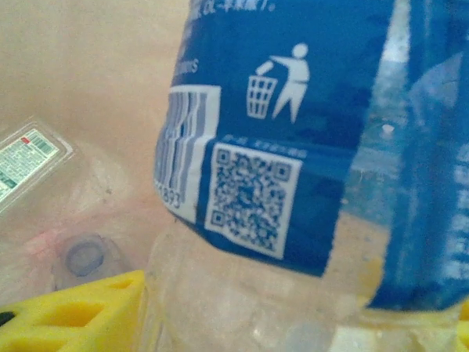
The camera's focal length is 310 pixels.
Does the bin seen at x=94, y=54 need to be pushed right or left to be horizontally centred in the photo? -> right
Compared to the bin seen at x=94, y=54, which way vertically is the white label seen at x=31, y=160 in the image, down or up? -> down
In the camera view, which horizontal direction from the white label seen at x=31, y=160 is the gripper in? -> right
